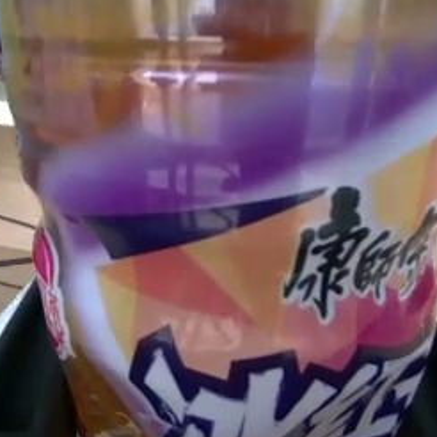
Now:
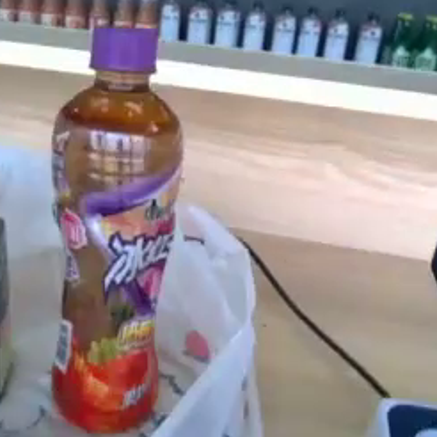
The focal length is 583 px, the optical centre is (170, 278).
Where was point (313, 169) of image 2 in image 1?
out of view
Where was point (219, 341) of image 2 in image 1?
out of view
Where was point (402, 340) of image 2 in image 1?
out of view
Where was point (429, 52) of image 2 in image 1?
out of view
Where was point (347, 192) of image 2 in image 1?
out of view
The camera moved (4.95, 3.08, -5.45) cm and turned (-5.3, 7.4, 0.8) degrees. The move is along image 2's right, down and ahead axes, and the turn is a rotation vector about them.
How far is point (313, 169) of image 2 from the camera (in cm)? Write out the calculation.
In image 1: out of view, so can't triangulate
Estimated depth ~ 55.4 cm
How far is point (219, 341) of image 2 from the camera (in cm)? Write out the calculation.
In image 1: out of view, so can't triangulate
Estimated depth ~ 37.6 cm
